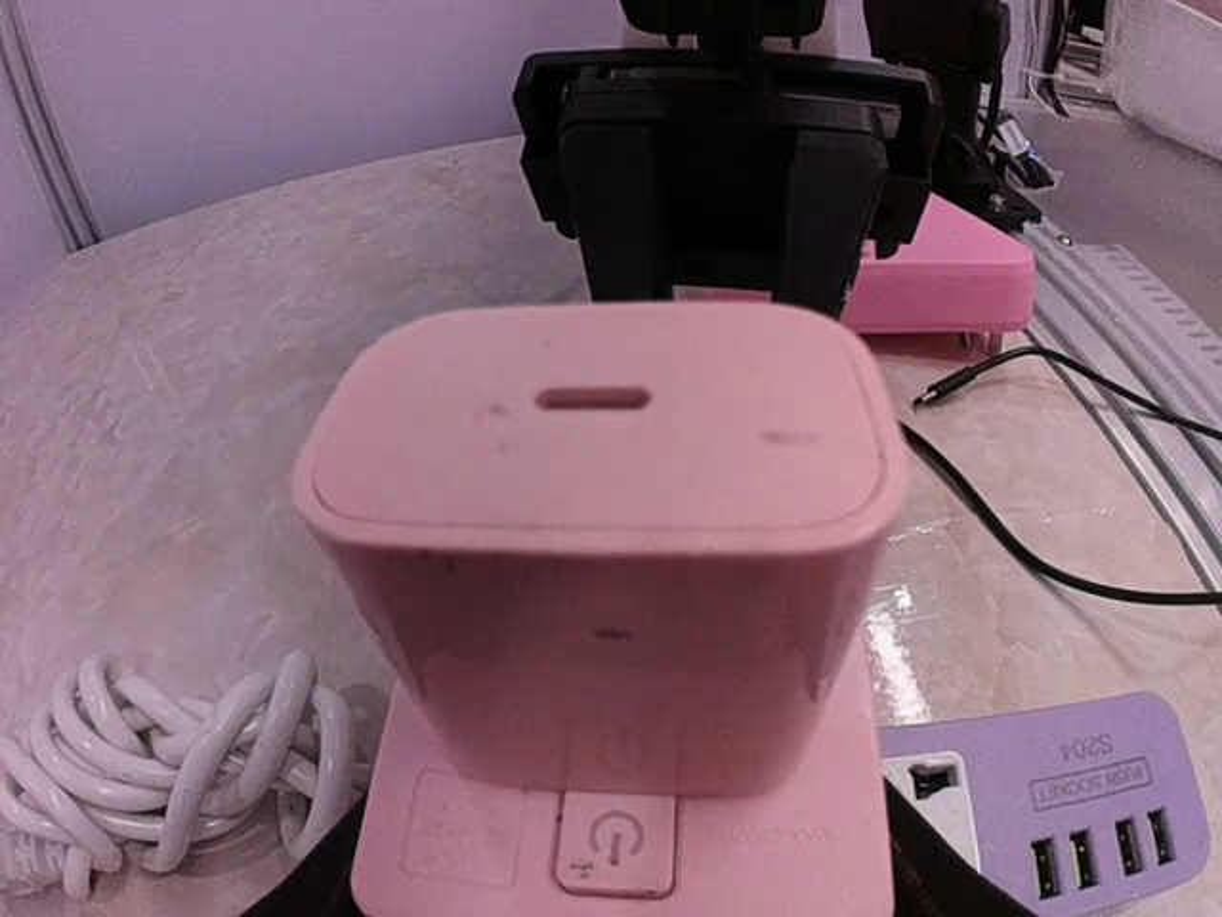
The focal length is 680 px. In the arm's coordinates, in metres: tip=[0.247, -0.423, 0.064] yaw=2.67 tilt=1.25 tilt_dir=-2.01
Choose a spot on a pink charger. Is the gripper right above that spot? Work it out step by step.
Pink charger: pixel (604, 520)
Where the gripper would land: (621, 793)
Gap right in the image ~ 0.005 m (as if seen from straight overhead; perspective puts the point's pixel left of the landing spot)
Gap up in the image ~ -0.001 m
Image right, in the arm's axes = (cos(yaw), sin(yaw)) = (cos(2.67), sin(2.67)) = (-0.891, 0.454)
Image up, in the arm's axes = (-sin(yaw), cos(yaw)) = (-0.454, -0.891)
Move = gap right * image right + gap up * image up = 0.005 * (-0.891, 0.454) + (-0.001) * (-0.454, -0.891) = (-0.004, 0.003) m
Goal = tip + move = (0.247, -0.423) + (-0.004, 0.003) = (0.243, -0.420) m
Length of the move = sqrt((-0.004)**2 + 0.003**2) = 0.005 m
Lined up (within 0.02 m)? 0.005 < 0.02, so yes
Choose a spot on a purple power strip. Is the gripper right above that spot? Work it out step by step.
Purple power strip: pixel (1089, 807)
Where the gripper would land: (621, 793)
Gap right in the image ~ 0.096 m
Gap up in the image ~ -0.010 m
Image right, in the arm's axes = (cos(yaw), sin(yaw)) = (cos(2.67), sin(2.67)) = (-0.891, 0.454)
Image up, in the arm's axes = (-sin(yaw), cos(yaw)) = (-0.454, -0.891)
Move = gap right * image right + gap up * image up = 0.096 * (-0.891, 0.454) + (-0.010) * (-0.454, -0.891) = (-0.081, 0.052) m
Goal = tip + move = (0.247, -0.423) + (-0.081, 0.052) = (0.166, -0.371) m
Length of the move = sqrt((-0.081)**2 + 0.052**2) = 0.096 m
Lined up (within 0.02 m)? 0.096 >= 0.02, so no
